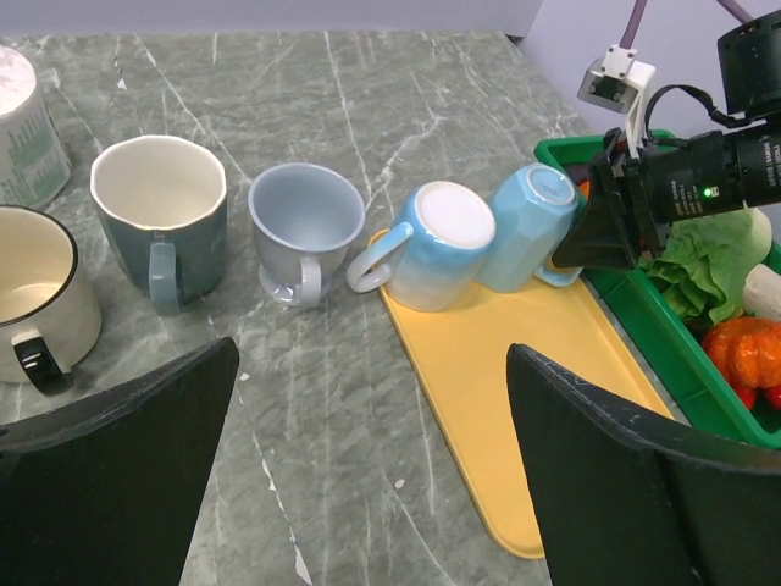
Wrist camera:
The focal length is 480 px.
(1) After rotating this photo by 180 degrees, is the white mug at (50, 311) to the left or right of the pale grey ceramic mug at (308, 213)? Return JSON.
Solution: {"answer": "right"}
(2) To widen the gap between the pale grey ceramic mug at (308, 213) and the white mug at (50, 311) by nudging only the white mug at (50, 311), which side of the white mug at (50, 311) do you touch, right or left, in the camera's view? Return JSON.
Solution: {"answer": "right"}
